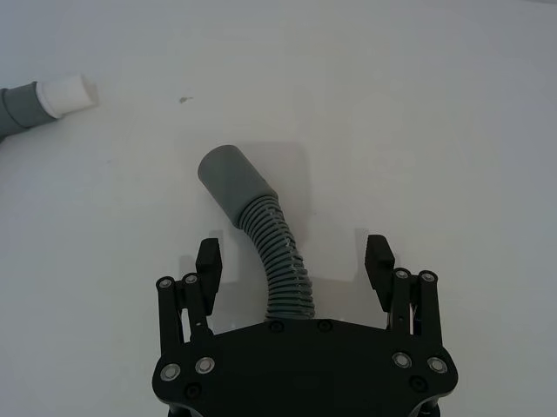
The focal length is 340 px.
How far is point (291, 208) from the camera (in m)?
0.190
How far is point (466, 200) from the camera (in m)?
0.187
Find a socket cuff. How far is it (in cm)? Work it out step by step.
Pixel: (231, 184)
Endpoints: (214, 199), (253, 167)
Apparent size = sqrt((253 - 214)^2 + (199 - 167)^2) = 50 px
Physical size: about 2.6 cm
Depth = focal length * physical size / apparent size = 340 * 2.6 / 50 = 17.7 cm
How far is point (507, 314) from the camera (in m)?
0.163
